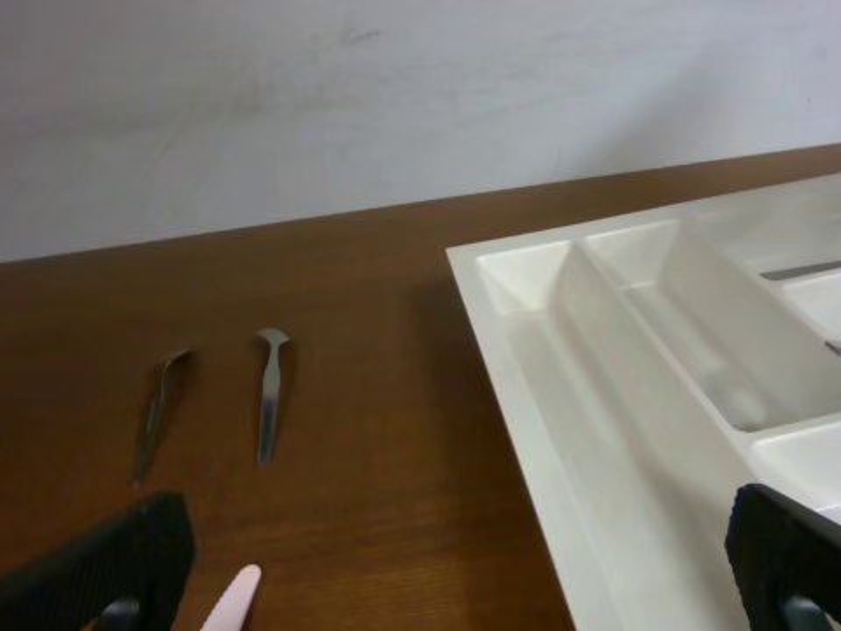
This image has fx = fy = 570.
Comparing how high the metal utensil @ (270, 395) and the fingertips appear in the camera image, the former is higher.
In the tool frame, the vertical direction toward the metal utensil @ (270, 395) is down.
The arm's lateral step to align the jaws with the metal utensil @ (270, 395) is 0.128 metres left.
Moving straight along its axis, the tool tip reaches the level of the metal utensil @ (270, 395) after 0.241 metres.
